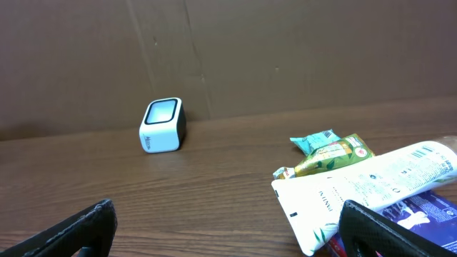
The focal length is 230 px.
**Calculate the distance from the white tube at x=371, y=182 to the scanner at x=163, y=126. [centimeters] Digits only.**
40.1

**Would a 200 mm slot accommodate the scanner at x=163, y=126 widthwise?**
yes

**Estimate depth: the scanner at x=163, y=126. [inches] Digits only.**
20.0

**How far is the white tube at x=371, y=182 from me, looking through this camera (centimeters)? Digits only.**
23.6

